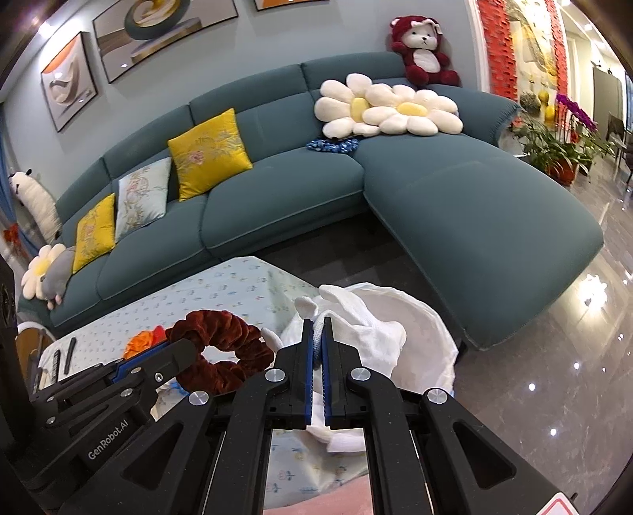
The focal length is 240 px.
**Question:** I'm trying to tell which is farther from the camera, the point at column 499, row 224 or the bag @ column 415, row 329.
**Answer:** the point at column 499, row 224

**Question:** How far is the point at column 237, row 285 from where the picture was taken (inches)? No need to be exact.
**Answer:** 21 in

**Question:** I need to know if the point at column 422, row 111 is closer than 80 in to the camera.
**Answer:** yes

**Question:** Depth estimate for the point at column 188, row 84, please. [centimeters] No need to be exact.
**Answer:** 105 cm

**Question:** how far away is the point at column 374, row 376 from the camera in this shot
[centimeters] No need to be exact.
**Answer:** 8 cm

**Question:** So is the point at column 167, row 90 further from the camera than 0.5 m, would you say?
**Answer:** yes

